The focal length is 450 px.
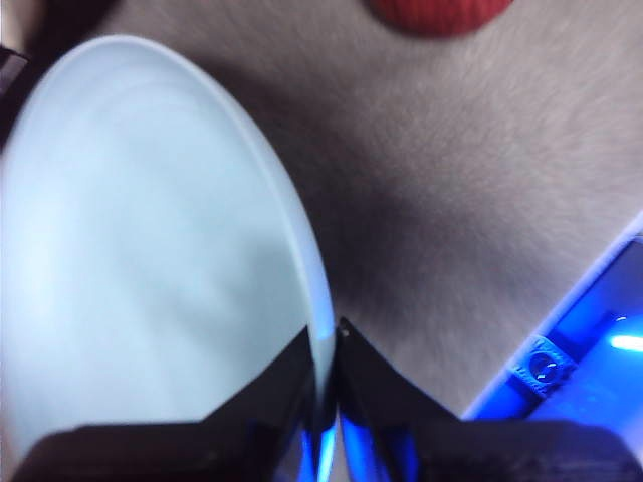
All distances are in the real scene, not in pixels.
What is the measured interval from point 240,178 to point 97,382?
124mm

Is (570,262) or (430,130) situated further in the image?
(430,130)

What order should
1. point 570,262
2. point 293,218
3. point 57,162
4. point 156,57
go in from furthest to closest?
point 57,162 > point 570,262 > point 156,57 > point 293,218

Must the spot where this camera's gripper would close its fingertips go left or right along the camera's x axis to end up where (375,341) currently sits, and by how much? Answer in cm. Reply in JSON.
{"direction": "right", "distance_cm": 2.0}

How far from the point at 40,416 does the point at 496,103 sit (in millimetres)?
251

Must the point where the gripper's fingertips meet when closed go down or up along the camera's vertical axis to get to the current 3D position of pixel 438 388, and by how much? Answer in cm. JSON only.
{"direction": "down", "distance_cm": 3.5}

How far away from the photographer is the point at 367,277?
20.5 cm

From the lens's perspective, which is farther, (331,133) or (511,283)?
(331,133)

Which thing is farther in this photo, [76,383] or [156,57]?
[76,383]

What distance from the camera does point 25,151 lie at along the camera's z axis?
20.6 cm

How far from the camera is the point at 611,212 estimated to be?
7.26 inches

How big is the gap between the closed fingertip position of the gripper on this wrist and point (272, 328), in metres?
0.032

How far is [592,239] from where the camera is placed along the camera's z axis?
0.185 m

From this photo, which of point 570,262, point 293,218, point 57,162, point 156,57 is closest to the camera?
point 293,218

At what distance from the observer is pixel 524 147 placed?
0.196 m

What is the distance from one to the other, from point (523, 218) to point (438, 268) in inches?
1.61

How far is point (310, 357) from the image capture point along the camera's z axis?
105mm

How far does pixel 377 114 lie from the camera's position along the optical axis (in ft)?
0.704

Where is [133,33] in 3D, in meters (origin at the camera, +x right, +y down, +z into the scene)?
(-0.109, -0.115, 0.254)

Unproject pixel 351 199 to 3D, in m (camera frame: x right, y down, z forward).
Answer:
(0.010, -0.020, 0.212)

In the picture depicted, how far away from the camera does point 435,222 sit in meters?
0.201

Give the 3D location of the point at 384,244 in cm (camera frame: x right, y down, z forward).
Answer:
(2.5, 0.1, 20.5)

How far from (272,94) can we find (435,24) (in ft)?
0.272

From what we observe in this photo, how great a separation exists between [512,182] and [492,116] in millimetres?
31

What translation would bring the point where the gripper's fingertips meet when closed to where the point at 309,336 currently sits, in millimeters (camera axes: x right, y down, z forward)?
(-5, -3, -17)

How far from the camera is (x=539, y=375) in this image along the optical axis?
0.189m

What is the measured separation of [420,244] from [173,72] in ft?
0.392
